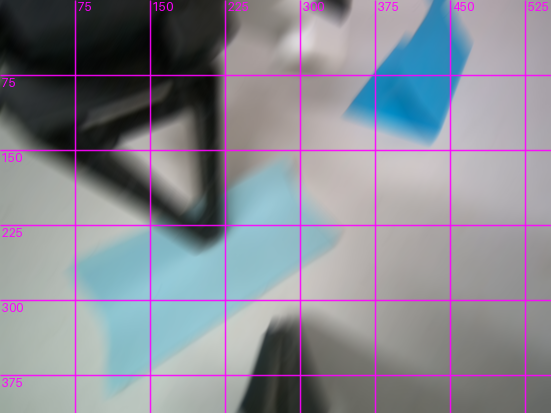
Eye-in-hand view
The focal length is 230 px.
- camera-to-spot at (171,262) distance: 0.129 meters
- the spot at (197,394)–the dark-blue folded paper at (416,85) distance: 0.197 meters
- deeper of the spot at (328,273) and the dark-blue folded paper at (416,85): The dark-blue folded paper at (416,85)
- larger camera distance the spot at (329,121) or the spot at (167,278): The spot at (329,121)
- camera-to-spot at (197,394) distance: 0.095 meters
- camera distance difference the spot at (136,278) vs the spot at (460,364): 0.035 meters
